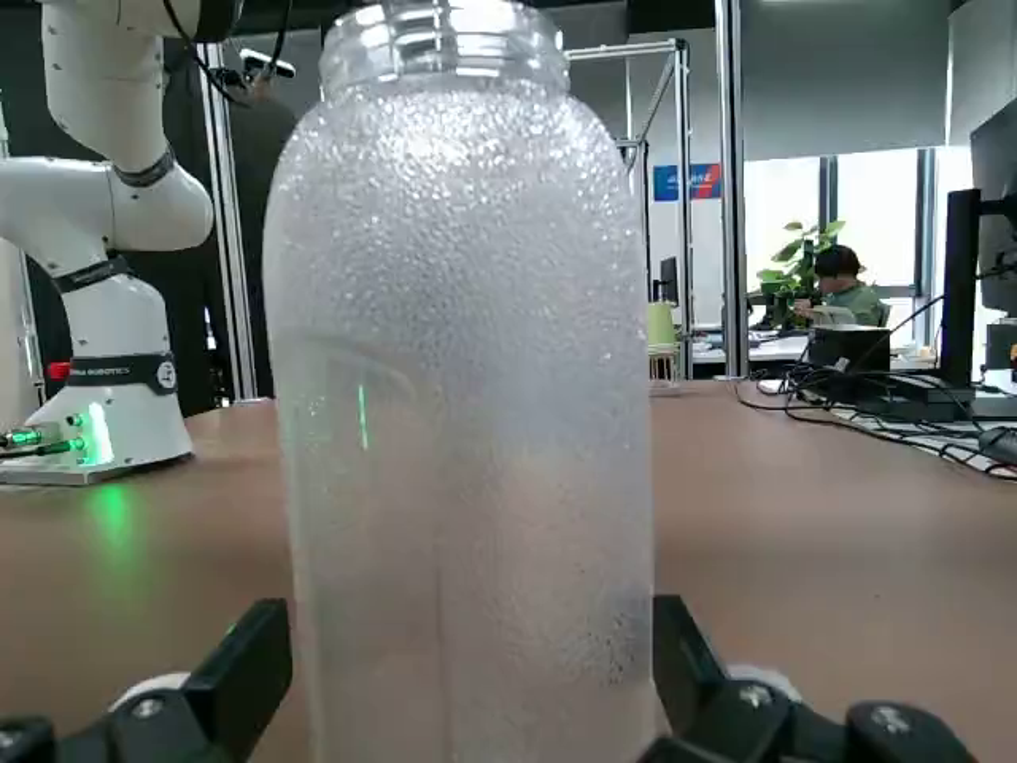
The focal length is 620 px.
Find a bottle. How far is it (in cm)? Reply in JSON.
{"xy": [453, 258], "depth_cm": 11.4}
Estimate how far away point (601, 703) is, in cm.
13.1
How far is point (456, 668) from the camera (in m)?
0.123
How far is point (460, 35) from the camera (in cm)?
11.6
